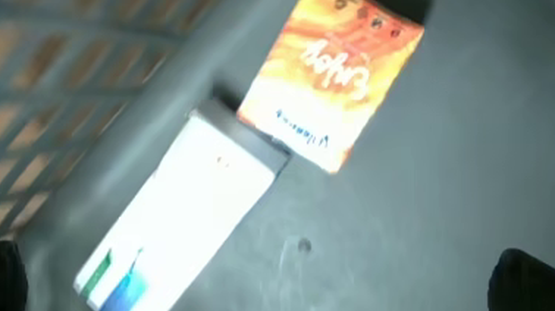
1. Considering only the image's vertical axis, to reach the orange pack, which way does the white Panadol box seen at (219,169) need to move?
Up
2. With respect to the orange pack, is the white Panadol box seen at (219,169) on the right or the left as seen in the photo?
Left
